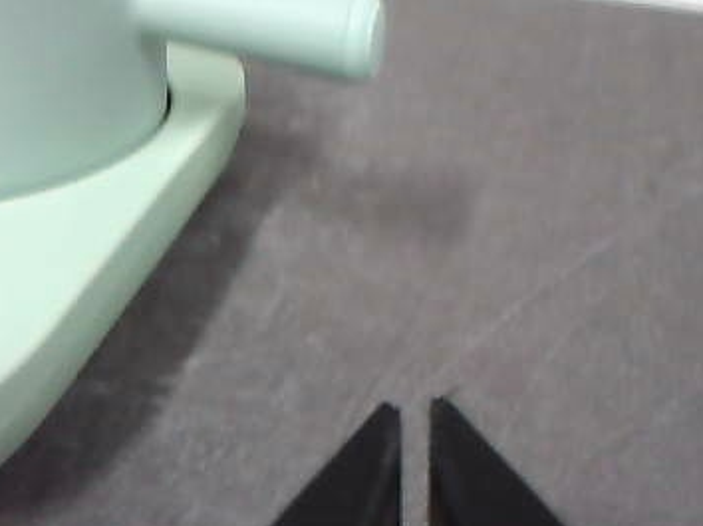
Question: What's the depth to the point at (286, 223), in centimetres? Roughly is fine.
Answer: About 40 cm from the camera.

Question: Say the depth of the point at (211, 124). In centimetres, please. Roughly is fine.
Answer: The depth is 36 cm.

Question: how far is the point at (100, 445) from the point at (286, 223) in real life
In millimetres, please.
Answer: That's roughly 142 mm.

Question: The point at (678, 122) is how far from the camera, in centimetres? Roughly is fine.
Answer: 51 cm, roughly.

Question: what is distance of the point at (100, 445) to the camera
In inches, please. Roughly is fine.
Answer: Approximately 12 in.

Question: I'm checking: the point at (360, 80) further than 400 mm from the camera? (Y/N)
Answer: N

